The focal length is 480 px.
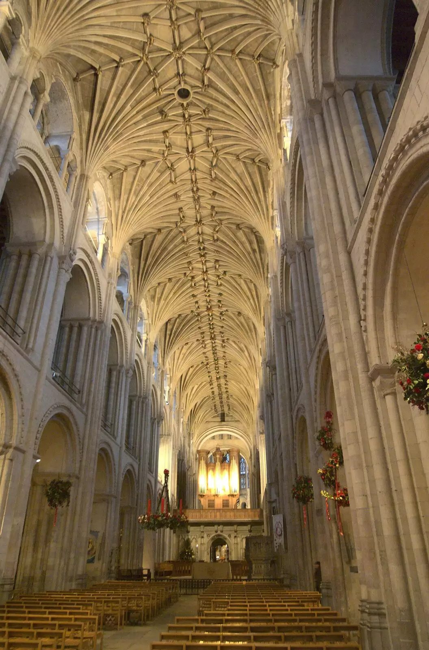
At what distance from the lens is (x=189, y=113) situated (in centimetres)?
1825

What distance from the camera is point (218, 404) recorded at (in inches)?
2010

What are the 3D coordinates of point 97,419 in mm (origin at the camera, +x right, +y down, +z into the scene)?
(-4068, 3290, 16609)

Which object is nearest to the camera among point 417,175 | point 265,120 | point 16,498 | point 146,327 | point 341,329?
point 417,175

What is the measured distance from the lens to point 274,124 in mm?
17094

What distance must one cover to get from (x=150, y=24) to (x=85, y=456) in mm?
14073

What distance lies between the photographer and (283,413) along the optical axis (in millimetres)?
16766

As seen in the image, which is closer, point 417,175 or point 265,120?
point 417,175

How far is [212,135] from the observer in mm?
19125

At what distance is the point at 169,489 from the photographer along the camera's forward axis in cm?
3353

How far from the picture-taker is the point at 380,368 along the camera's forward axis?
659 cm

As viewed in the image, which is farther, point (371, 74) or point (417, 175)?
point (371, 74)

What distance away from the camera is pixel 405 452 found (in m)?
6.14

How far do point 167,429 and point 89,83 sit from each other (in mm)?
23864

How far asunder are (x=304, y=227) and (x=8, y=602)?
1136cm

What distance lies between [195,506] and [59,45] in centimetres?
4334

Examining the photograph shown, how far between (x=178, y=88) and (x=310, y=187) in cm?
1061

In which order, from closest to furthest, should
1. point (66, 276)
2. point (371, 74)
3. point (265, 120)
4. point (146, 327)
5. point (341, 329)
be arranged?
point (341, 329) → point (371, 74) → point (66, 276) → point (265, 120) → point (146, 327)

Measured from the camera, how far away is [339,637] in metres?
5.49

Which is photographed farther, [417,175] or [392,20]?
[392,20]

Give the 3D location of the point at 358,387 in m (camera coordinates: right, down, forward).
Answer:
(2.16, 0.94, 7.12)

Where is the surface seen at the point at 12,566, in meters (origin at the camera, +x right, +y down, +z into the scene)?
(-4.38, 5.23, 10.34)

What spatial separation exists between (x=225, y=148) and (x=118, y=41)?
19.1 feet
